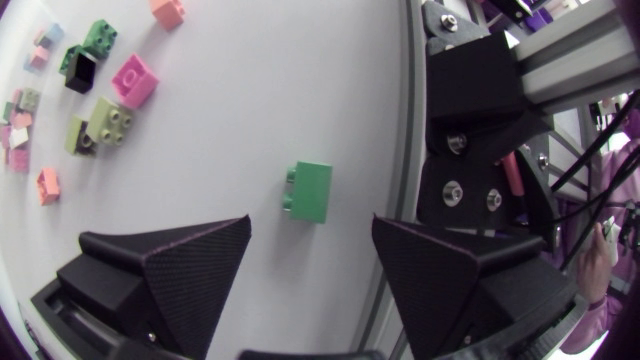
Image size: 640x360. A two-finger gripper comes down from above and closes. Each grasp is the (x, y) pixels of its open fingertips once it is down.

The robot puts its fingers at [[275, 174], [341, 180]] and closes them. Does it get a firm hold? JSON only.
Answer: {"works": true}

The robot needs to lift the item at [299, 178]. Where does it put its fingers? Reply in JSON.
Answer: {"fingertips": [[274, 184], [340, 195]]}

